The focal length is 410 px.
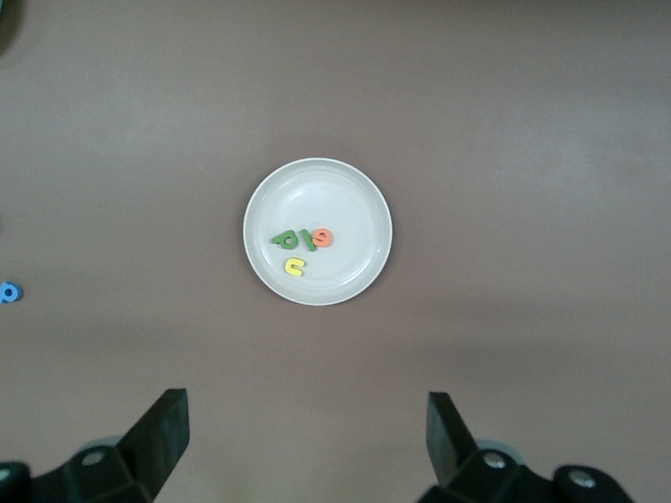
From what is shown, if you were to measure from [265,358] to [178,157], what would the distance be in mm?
305

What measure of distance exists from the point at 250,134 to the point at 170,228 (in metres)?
0.171

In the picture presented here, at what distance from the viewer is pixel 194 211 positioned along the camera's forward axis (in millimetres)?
557

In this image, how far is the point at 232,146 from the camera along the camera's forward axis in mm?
545

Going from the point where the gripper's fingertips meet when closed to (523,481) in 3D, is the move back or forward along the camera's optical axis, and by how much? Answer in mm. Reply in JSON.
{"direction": "back", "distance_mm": 64}

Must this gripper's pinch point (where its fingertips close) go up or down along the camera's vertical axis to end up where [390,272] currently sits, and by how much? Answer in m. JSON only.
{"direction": "up", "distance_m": 0.032}

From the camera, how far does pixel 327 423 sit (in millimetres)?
597

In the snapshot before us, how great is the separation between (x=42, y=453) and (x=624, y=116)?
0.962 metres

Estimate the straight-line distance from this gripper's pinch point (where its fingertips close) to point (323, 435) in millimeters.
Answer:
484

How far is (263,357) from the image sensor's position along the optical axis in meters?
0.585

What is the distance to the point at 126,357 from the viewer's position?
0.584 metres

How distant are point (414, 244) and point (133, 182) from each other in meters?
0.394

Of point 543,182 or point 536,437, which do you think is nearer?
point 543,182

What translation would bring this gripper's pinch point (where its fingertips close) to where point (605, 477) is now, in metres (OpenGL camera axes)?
(0.074, 0.007, 0.069)

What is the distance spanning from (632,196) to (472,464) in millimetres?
601

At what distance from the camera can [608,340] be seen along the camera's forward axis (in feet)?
1.907

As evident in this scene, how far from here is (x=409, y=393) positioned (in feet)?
1.939

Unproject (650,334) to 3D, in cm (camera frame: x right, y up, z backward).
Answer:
(45.2, -11.8, -58.1)

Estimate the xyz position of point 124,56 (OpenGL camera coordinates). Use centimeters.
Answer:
(-28.0, 25.8, -52.6)

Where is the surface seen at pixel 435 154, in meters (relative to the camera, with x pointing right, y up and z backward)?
(0.132, 0.133, -0.547)

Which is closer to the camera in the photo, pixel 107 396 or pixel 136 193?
pixel 136 193

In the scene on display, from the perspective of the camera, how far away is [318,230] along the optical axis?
55.4 cm

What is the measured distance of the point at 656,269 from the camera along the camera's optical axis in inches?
22.41

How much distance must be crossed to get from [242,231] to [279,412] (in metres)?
0.271
